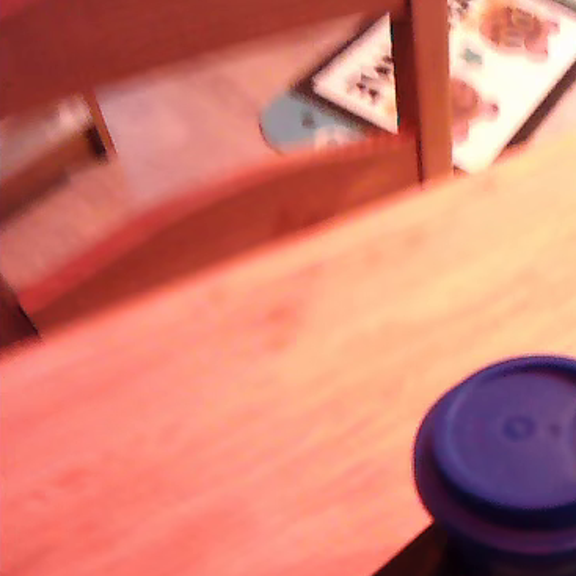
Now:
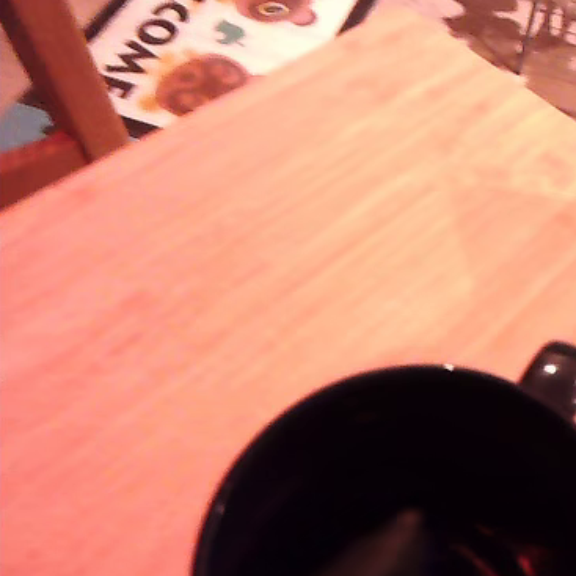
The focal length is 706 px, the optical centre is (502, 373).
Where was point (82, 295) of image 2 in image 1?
[486, 263]
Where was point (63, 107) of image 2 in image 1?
[416, 109]
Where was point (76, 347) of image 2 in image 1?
[481, 302]
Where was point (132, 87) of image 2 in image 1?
[381, 95]
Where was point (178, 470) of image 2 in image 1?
hidden
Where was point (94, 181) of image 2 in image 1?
[494, 176]
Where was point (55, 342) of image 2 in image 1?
[467, 295]
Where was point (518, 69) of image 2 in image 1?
out of view
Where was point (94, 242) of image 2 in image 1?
[495, 223]
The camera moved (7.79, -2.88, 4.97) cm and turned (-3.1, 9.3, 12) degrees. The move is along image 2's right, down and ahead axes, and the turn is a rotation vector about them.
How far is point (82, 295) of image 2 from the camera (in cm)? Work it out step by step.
In image 1: (486, 263)
Lens distortion: small
Corrected for the turn = (486, 263) rotated by (3.1, -9.3, -12) degrees = (342, 239)
Parallax in x = 342 - 82 = 260 px
Pixels from centre = 342 - 502 = -160 px
Depth = (focal length * move right - pixels from centre * move ahead) / parallax = (706 * 7.79 - (-160) * 4.97) / 260 = (5499.74 - (-795.2)) / 260 = 6294.94 / 260 = 24.2 cm
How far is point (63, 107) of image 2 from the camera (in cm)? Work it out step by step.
In image 1: (416, 109)
Lens distortion: small
Corrected for the turn = (416, 109) rotated by (3.1, -9.3, -12) degrees = (232, 91)
Parallax in x = 232 - 63 = 169 px
Pixels from centre = 232 - 502 = -270 px
Depth = (focal length * move right - pixels from centre * move ahead) / parallax = (706 * 7.79 - (-270) * 4.97) / 169 = (5499.74 - (-1341.9)) / 169 = 6841.64 / 169 = 40.5 cm
